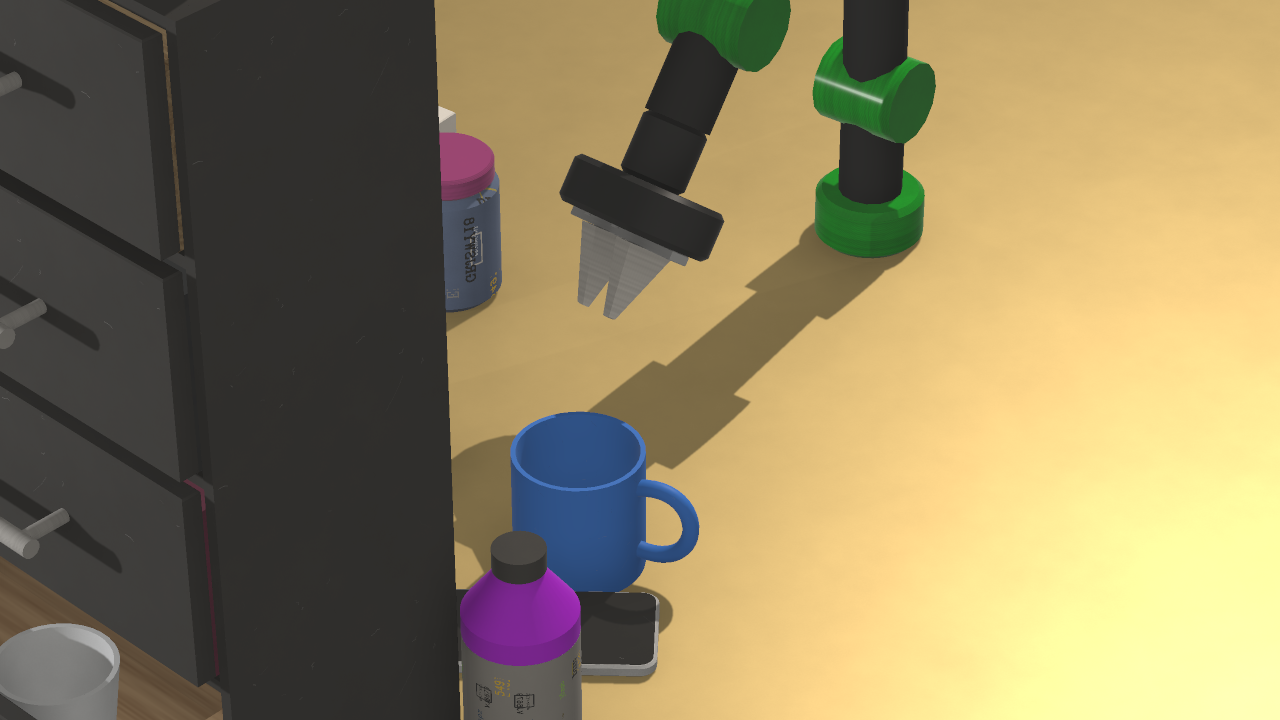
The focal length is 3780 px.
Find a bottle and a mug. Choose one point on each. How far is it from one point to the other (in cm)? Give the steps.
Bottle: at (521, 637), depth ≈ 200.8 cm
Mug: at (592, 500), depth ≈ 215.2 cm
Difference in the image plane ≈ 7.6 cm
Depth difference = 215.2 - 200.8 = 14.4 cm
Distance = sqrt(difference in the image plane^2 + depth difference^2) = sqrt(7.6^2 + 14.4^2) = 16.3 cm
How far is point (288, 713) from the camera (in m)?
1.957
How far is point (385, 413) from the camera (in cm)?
191.7
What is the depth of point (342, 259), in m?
1.844
